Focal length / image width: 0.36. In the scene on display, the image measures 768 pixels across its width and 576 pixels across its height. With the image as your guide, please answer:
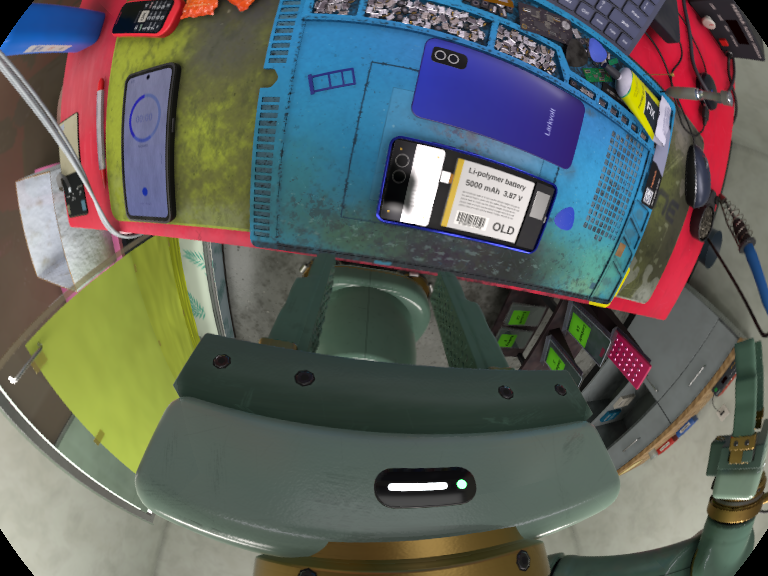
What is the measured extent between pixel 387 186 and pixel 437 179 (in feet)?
0.14

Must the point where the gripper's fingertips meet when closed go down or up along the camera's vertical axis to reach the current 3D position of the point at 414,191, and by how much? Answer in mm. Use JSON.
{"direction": "up", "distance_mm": 75}

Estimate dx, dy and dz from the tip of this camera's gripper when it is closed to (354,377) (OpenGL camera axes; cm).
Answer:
(-0.7, -2.6, 9.2)

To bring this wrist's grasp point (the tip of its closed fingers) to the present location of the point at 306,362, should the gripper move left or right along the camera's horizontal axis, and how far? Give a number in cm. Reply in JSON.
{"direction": "left", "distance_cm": 1.9}

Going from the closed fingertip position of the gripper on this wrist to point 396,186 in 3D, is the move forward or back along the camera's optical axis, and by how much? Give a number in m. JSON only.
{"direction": "forward", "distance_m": 0.062}

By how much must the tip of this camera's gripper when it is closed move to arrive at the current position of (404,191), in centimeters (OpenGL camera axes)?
(1.6, 7.4, -6.4)

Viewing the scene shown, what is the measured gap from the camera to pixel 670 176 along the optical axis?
0.20 m

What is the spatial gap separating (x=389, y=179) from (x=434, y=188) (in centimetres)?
3.8

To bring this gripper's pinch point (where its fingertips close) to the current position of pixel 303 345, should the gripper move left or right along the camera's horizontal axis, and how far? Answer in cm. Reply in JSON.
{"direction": "left", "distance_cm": 2.6}

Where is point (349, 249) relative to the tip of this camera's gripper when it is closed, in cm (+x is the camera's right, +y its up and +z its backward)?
(-3.3, 3.0, -9.7)

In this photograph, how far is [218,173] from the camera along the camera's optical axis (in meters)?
0.21

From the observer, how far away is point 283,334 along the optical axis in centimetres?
8.5

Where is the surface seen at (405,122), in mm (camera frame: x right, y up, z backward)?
(17, 134, -192)

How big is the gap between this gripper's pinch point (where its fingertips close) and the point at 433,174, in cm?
11.2

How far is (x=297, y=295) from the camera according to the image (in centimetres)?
10.5

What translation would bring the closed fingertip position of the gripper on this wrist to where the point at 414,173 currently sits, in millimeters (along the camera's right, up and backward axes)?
(24, 88, -56)

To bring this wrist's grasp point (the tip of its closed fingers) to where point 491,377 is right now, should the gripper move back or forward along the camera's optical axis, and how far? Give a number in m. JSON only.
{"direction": "back", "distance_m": 0.085}

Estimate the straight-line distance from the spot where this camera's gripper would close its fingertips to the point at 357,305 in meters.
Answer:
0.62

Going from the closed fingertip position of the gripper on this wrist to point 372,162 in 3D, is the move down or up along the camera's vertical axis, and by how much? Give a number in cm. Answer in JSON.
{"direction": "up", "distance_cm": 9.8}

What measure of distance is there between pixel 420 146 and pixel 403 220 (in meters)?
0.07
